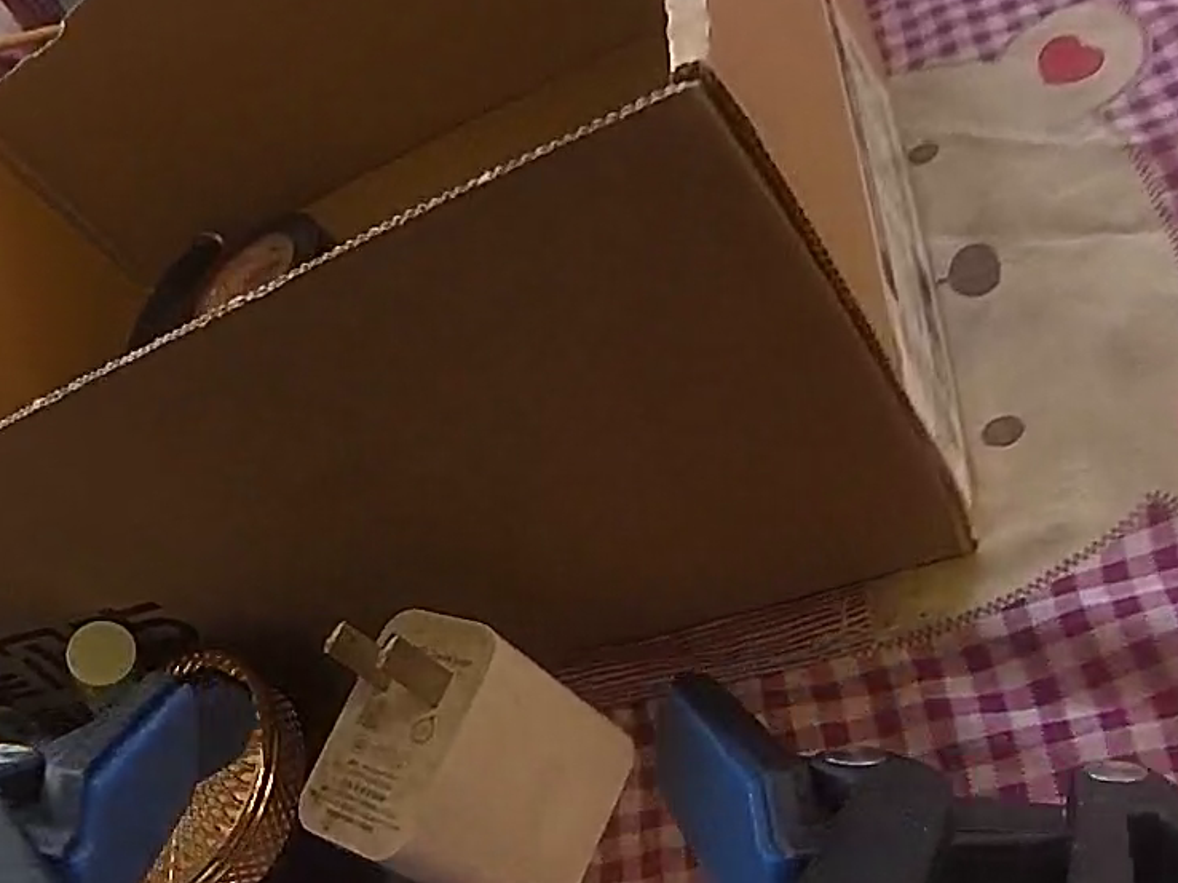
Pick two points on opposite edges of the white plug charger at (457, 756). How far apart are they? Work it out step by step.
Real size: about 4.0 cm
Edges: (401, 875), (510, 646)
Apparent size = sqrt((510 - 401)^2 + (875 - 646)^2) = 254 px
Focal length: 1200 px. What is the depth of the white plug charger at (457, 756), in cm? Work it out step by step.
Distance from the camera = focal length * real size / apparent size = 1200 * 4.0 / 254 = 18.9 cm
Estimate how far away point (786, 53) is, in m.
0.165
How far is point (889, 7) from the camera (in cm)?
28.8
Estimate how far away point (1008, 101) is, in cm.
24.3
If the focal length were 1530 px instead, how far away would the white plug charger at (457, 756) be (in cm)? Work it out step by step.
Distance from the camera = focal length * real size / apparent size = 1530 * 4.0 / 254 = 24.1 cm
